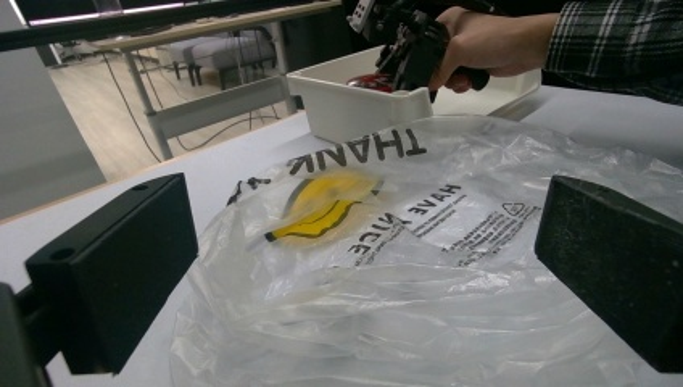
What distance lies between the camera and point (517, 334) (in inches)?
7.39

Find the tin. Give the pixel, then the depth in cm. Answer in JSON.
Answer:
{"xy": [366, 79], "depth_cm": 38.3}

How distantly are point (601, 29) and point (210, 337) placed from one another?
1.242 ft

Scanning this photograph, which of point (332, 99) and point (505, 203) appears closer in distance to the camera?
point (505, 203)

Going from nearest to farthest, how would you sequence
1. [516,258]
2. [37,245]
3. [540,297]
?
1. [540,297]
2. [516,258]
3. [37,245]

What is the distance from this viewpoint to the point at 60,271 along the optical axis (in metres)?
0.054

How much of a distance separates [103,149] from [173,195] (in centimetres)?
262.7

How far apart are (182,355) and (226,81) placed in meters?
2.715

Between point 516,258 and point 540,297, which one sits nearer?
point 540,297

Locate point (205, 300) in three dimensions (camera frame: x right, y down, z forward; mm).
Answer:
(-86, 68, 221)

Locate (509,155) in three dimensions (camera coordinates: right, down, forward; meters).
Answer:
(0.147, -0.033, 0.305)

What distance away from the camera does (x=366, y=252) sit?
24.2 cm

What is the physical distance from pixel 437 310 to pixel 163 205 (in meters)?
0.167

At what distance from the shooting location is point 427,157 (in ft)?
1.024

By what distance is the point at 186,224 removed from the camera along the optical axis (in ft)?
0.282

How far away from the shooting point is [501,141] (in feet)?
1.010

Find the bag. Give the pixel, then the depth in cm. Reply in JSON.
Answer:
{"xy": [419, 266], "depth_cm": 22.7}

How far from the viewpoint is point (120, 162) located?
2.046 meters

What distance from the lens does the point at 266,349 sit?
0.195 m
